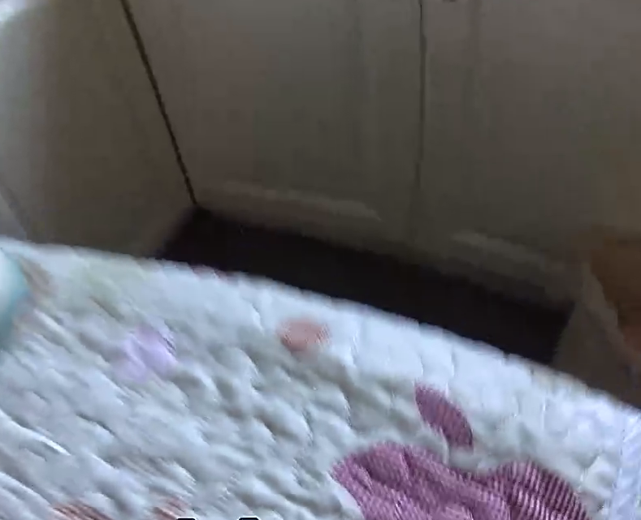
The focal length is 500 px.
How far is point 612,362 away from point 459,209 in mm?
362

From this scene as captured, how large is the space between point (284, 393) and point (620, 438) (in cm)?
17.1

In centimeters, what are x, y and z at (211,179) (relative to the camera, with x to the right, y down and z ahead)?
(-20.8, -16.5, 98.3)

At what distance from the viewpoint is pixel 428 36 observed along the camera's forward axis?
632 mm

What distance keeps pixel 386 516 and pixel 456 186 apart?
26.78 inches

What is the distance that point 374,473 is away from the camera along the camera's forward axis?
0.200 metres

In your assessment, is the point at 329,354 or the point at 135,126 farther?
the point at 135,126

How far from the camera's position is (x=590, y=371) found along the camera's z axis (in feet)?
2.004

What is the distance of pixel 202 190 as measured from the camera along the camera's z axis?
3.317ft

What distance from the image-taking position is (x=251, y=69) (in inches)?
30.19

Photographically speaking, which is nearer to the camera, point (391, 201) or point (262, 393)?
point (262, 393)

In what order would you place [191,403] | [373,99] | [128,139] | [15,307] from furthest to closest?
1. [128,139]
2. [373,99]
3. [15,307]
4. [191,403]

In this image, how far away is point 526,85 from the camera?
2.049 feet

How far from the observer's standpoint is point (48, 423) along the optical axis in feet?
0.717

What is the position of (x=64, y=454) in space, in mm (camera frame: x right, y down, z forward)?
(-123, 91, 206)

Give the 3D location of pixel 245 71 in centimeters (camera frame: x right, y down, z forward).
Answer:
(-10.2, -31.1, 77.2)

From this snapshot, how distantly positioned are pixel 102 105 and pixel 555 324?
0.855 metres

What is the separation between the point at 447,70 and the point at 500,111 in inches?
3.58

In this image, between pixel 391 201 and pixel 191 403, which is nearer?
pixel 191 403

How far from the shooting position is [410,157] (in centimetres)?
79.4

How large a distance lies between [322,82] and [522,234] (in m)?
0.395

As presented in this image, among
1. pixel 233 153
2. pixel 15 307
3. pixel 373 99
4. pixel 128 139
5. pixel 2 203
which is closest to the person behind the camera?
pixel 15 307

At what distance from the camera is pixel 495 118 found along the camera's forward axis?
0.682 meters
